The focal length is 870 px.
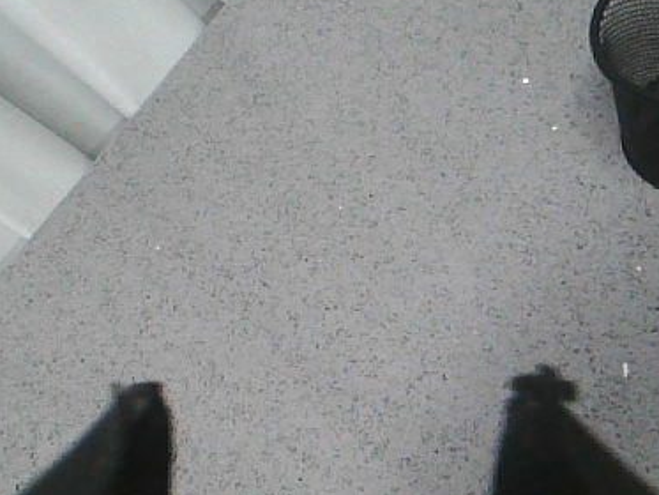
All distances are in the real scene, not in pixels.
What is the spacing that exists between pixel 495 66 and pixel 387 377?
202 millimetres

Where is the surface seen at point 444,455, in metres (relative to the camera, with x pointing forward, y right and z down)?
(0.442, 0.057, 0.103)

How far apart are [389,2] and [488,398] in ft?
0.925

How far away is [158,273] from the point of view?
22.08 inches

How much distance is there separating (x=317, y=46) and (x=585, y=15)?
17.8 cm

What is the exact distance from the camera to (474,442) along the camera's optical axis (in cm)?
43.9

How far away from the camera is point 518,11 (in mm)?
540

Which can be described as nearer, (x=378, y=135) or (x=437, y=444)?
(x=437, y=444)

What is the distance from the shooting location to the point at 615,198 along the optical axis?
46.3cm

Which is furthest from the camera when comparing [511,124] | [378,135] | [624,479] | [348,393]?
[378,135]

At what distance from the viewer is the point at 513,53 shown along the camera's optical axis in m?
0.527

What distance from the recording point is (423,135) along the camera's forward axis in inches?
20.78

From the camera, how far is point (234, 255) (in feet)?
1.785

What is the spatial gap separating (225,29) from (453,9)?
0.570ft

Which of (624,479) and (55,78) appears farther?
(55,78)

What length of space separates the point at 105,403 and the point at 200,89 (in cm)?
22.7

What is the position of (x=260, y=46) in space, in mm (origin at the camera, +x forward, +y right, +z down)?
(612, -49, -143)

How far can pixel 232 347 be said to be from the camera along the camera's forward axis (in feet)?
1.694

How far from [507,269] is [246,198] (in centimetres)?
17.9

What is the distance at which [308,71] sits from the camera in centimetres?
58.6

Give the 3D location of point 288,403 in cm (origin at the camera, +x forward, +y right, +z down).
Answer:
(48.7, -2.2, 8.6)

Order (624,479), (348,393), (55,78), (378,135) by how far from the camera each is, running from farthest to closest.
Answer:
1. (55,78)
2. (378,135)
3. (348,393)
4. (624,479)
